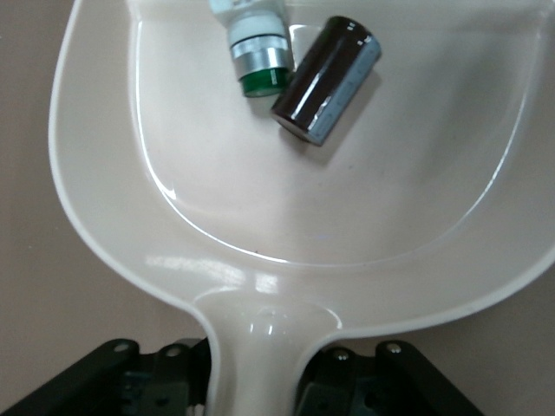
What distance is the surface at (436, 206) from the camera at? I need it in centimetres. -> Around 17.7 cm.
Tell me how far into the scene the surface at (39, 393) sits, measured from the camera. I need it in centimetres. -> Around 9.4 cm.
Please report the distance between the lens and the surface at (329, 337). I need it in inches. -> Around 4.8 in.
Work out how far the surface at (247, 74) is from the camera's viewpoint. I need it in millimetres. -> Around 176 mm.
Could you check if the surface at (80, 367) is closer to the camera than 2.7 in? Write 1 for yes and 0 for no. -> 0
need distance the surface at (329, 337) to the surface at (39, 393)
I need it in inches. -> Around 3.5 in.
